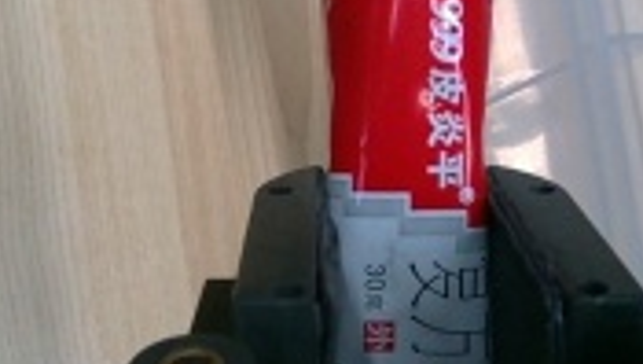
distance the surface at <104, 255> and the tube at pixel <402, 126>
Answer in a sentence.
The straight-line distance between the surface at <104, 255> and the tube at pixel <402, 126> is 16 centimeters.

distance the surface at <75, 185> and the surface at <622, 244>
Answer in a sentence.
The straight-line distance between the surface at <75, 185> and the surface at <622, 244> is 17 centimeters.

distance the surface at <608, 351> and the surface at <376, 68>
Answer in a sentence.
The straight-line distance between the surface at <608, 351> and the surface at <376, 68> is 4 centimeters.

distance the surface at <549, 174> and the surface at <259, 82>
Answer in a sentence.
The straight-line distance between the surface at <549, 174> and the surface at <259, 82> is 10 centimeters.

